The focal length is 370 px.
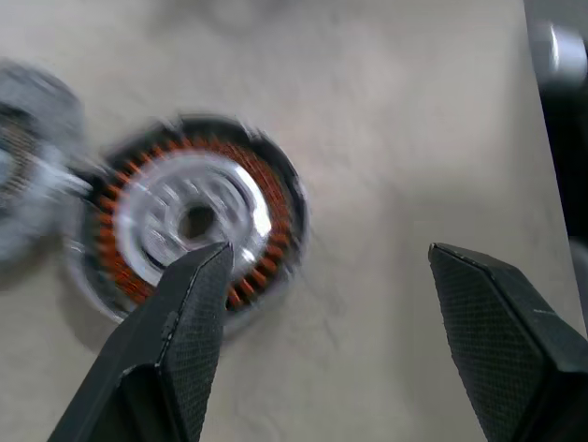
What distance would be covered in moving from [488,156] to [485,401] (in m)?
0.133

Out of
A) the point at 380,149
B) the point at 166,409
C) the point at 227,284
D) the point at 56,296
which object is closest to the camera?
the point at 166,409

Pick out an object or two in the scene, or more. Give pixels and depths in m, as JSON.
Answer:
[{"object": "tan table", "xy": [397, 117], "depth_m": 0.178}, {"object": "grey lid", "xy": [22, 165], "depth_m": 0.157}, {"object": "copper-wound motor housing", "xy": [187, 227], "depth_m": 0.157}]

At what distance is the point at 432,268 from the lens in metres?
0.103

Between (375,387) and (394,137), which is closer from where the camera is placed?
(375,387)

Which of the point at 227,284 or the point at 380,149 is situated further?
the point at 380,149

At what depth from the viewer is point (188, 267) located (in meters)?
0.080

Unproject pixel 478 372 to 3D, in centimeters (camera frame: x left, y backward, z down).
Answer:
(-3.8, -7.5, 3.1)

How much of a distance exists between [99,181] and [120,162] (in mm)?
11

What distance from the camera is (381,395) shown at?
0.136 metres

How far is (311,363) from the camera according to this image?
0.460ft

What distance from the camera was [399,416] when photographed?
0.132 metres

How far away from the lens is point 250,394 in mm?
135

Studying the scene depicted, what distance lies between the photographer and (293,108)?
177 millimetres

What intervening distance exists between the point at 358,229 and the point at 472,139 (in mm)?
75

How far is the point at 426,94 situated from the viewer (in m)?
0.183

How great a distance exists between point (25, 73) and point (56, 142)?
4.2cm

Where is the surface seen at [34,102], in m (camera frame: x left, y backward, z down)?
(0.121, -0.171, -0.055)
